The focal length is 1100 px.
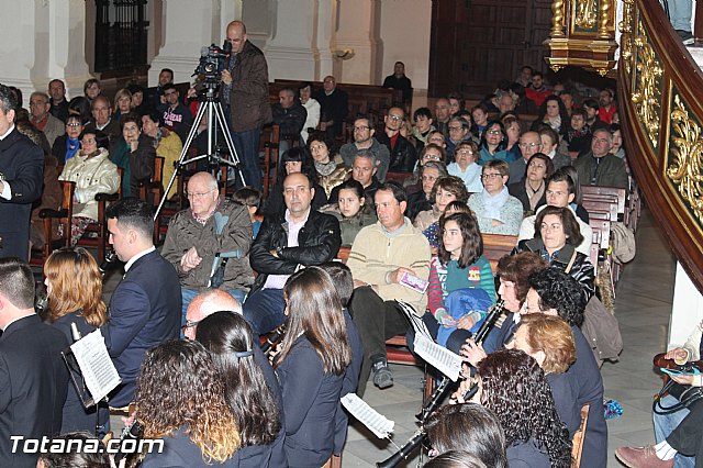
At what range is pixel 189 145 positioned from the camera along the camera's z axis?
35.7ft

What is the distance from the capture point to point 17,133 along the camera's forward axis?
20.9 feet

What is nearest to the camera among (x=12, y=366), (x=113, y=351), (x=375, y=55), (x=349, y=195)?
(x=12, y=366)

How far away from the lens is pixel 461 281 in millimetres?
6816

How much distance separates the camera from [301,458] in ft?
15.2

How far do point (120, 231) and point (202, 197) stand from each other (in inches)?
67.7

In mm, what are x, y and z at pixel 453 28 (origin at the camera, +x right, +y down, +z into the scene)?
(2325, -4713, 25062)

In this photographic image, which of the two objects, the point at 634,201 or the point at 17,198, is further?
the point at 634,201

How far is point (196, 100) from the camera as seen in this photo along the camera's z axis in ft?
46.3

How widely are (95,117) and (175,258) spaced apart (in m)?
5.43

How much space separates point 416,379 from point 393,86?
13869 millimetres

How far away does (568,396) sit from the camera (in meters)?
4.49

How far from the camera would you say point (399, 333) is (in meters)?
7.15

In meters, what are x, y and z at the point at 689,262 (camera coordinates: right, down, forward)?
(1.68, 0.14, 5.45)

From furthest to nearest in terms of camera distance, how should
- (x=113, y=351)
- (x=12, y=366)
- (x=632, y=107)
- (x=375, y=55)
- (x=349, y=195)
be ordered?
(x=375, y=55), (x=349, y=195), (x=632, y=107), (x=113, y=351), (x=12, y=366)

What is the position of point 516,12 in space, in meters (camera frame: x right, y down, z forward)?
(3.73, -4.99, 24.69)

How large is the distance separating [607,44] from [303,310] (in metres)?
4.90

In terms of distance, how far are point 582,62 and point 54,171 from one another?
4.40 m

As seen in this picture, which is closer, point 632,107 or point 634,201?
point 632,107

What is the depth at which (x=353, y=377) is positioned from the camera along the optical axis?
16.4 ft

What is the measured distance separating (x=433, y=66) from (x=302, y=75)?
5.85 meters

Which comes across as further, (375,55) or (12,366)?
(375,55)

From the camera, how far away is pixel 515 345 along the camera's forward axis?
14.6 feet
